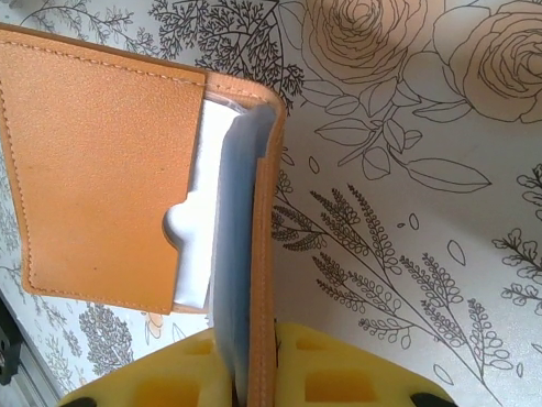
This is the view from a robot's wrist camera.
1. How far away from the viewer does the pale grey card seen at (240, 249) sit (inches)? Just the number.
3.4
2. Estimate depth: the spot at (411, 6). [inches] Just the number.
4.3
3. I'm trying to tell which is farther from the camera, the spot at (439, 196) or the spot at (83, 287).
spot at (83, 287)
